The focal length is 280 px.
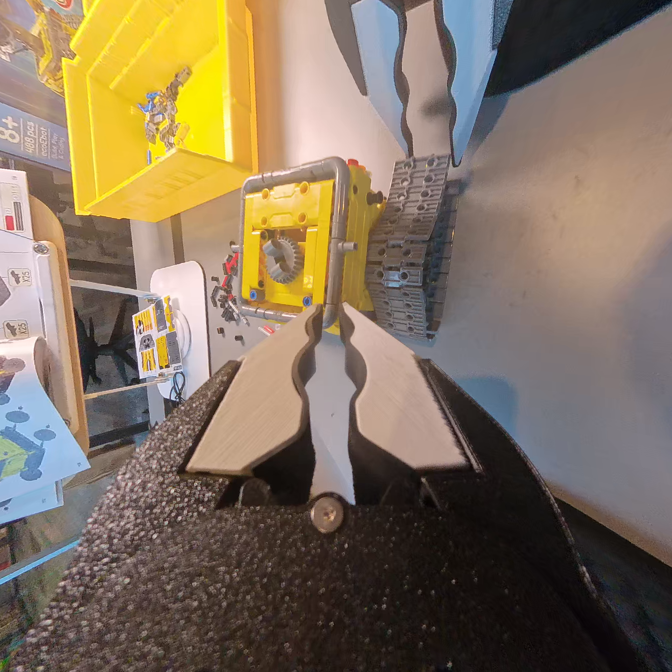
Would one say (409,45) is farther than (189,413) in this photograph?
Yes

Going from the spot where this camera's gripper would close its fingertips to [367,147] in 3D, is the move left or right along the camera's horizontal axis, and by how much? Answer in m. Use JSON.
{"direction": "right", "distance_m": 0.029}

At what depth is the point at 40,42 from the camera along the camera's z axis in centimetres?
38.4

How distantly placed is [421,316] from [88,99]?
583mm

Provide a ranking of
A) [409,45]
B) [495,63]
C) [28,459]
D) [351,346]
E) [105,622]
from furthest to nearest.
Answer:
[28,459], [409,45], [495,63], [351,346], [105,622]

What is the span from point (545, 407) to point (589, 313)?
0.228ft

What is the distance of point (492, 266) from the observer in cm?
21.4

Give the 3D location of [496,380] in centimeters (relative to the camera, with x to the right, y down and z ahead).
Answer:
(12.4, 3.5, 21.8)

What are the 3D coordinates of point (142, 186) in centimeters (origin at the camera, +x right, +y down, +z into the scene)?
(-22.7, -17.6, 33.1)

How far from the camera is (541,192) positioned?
194 millimetres

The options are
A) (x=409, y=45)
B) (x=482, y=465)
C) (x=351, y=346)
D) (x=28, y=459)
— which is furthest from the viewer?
(x=28, y=459)

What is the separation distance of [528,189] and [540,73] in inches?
2.81

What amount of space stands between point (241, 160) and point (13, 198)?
0.249m

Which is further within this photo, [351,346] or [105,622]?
[351,346]

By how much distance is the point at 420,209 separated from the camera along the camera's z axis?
185mm

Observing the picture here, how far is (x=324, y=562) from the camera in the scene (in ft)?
0.151

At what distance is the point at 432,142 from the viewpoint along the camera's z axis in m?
0.231

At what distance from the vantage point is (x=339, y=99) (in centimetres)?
27.5

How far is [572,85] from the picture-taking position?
0.595 ft

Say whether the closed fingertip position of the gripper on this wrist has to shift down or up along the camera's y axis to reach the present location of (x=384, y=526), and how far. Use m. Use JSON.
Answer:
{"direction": "down", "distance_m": 0.049}

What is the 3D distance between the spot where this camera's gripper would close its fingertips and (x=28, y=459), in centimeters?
36.6

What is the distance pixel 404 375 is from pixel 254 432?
48mm

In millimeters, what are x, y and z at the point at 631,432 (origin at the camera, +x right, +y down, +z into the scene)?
(186, 61, 178)

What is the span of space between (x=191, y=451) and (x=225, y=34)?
0.401 metres

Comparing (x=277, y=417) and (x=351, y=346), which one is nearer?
(x=277, y=417)

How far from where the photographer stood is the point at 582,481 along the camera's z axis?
19.3cm

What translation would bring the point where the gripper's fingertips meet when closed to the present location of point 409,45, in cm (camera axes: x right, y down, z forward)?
(6.1, -22.8, 8.3)
